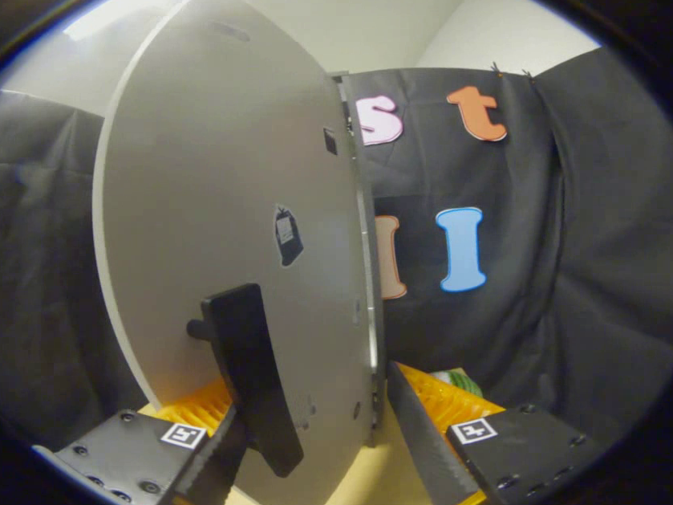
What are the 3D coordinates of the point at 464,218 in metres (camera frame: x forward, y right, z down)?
(0.787, 0.421, -0.130)

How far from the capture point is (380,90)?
2.543 feet

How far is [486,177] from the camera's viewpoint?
737mm

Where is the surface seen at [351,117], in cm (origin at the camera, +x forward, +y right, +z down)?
(39.3, 2.7, -26.4)

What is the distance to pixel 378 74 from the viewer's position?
2.497ft

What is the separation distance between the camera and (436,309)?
86.2cm

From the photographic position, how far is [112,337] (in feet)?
2.19

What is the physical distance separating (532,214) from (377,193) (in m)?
0.55

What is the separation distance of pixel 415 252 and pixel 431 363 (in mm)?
506

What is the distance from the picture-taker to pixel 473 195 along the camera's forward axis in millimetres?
763

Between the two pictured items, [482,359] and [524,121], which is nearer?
[524,121]

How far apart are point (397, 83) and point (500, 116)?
39.4 cm

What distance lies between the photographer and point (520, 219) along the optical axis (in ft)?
2.37

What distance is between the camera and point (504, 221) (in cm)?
74.3

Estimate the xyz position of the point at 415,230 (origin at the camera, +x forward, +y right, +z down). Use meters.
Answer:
(0.844, 0.261, -0.087)

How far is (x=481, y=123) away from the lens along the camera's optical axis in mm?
697

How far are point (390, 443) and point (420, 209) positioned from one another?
80.9cm

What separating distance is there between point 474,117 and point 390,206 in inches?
19.42

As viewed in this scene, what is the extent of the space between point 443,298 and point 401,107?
30.81 inches
